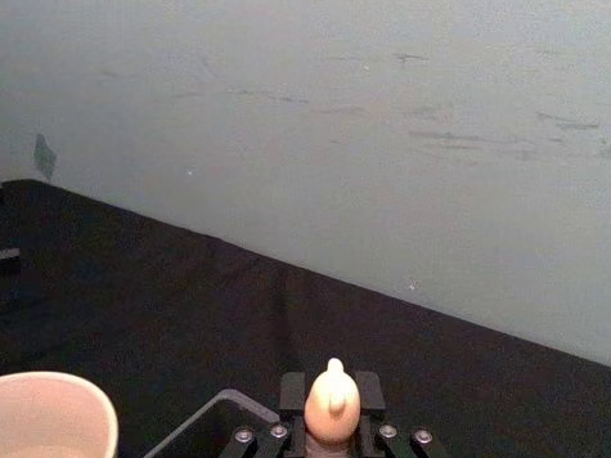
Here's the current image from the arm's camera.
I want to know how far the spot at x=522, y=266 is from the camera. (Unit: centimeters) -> Estimated at 40.7 centimeters.
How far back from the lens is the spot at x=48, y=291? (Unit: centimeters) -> Roughly 52.3 centimeters from the viewpoint.
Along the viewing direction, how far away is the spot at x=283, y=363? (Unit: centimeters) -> Approximately 40.9 centimeters.
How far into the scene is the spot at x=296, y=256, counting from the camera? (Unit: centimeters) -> Looks like 55.2 centimeters.
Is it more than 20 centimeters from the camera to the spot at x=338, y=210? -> Yes.
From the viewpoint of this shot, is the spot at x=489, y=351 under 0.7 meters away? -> Yes.
